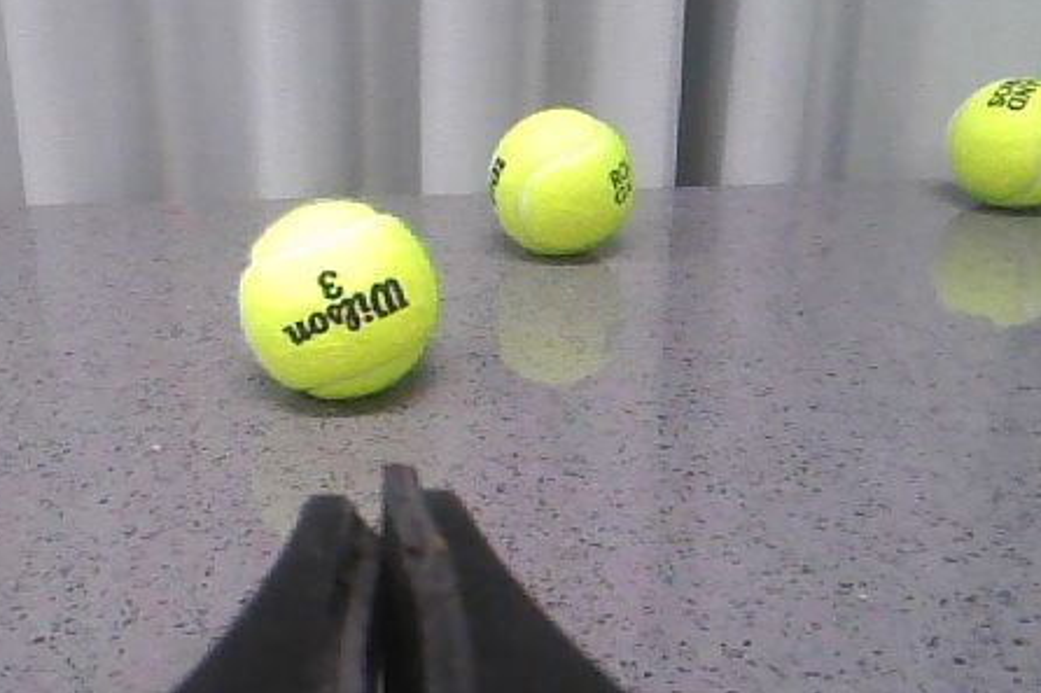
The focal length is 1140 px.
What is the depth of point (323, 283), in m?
0.366
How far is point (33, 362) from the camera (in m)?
0.440
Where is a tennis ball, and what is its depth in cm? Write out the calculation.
Position in the image: (339, 290)
Edge pixels: (239, 299), (437, 299)
Size in the image = 437 − 239 = 198 px
Real size ≈ 6.6 cm
Distance from the camera = focal length × real size / size in the image = 1140 × 6.6 / 198 = 38.0 cm
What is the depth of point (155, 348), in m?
0.449
